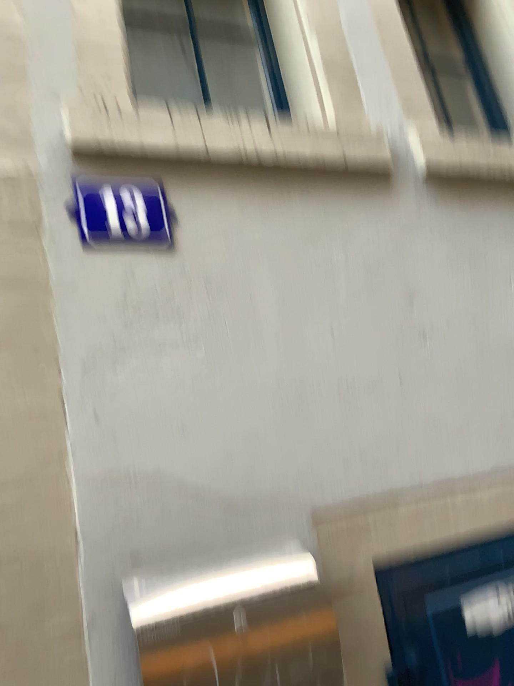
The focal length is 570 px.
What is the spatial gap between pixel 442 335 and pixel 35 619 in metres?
1.15

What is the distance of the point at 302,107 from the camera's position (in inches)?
67.2

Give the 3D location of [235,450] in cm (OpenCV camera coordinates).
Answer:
(-5, 23, 123)

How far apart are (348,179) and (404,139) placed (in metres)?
0.28

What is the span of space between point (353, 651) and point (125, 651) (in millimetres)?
476

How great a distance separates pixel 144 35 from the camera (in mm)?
1765

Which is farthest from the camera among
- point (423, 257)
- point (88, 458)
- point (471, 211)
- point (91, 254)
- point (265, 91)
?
point (265, 91)

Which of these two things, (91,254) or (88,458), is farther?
(91,254)

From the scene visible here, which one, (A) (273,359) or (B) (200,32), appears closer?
(A) (273,359)

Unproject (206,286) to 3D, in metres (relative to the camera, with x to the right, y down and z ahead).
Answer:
(-0.12, -0.12, 1.32)

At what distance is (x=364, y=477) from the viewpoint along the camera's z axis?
52.3 inches

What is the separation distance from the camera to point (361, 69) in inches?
68.8

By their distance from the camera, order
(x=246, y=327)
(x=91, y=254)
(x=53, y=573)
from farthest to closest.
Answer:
(x=246, y=327) → (x=91, y=254) → (x=53, y=573)

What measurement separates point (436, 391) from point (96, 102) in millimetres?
1097

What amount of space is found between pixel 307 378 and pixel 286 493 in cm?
27

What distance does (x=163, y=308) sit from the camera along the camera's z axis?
49.8 inches

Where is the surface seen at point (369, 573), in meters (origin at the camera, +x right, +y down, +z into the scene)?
(0.25, 0.51, 1.26)

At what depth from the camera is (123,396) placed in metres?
1.17

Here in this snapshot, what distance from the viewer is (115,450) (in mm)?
1134

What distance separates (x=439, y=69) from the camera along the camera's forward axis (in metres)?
2.24

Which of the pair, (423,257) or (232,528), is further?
(423,257)

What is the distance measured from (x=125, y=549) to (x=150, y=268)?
590 millimetres

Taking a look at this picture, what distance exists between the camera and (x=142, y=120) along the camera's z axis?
1383 mm
